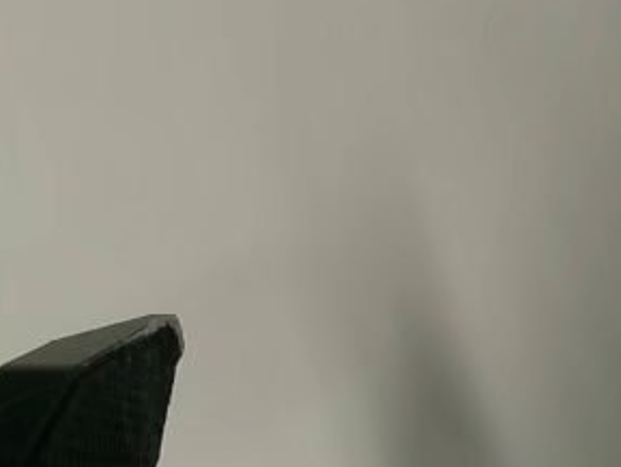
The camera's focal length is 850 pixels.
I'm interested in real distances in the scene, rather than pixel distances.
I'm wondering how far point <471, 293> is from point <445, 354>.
1.4 cm.

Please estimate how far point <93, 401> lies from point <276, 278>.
10.7 cm.

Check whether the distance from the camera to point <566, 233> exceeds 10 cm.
Yes.

